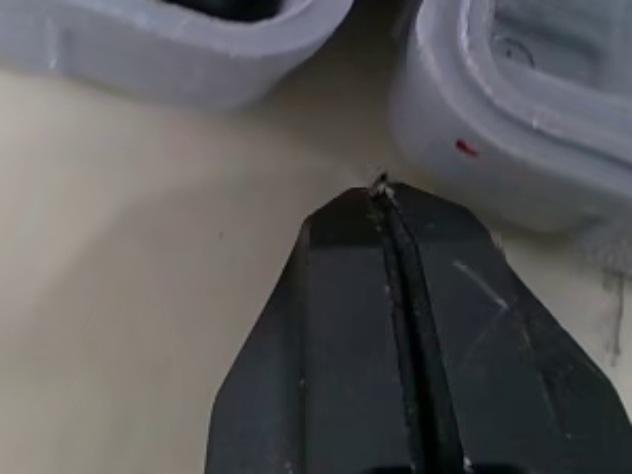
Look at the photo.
Query: Which is nearer to the camera, would you say: the surface at x=9, y=114 or the surface at x=386, y=401?
Result: surface at x=386, y=401
Query: distance camera the surface at x=310, y=180
I need it in inches. Number only.
Result: 4.0
Query: Range to the surface at x=241, y=386? I need it in inches. Number only.
Result: 2.8
Query: Checking: how far is the surface at x=150, y=85 from the surface at x=386, y=401? I need it in inches. Number only.
Result: 1.9
Query: how far away is the surface at x=150, y=85 from the camera in this shot
I need it in inches. Number only.
Result: 3.7
Query: Range to the surface at x=432, y=45? I need it in inches. Number only.
Result: 3.4
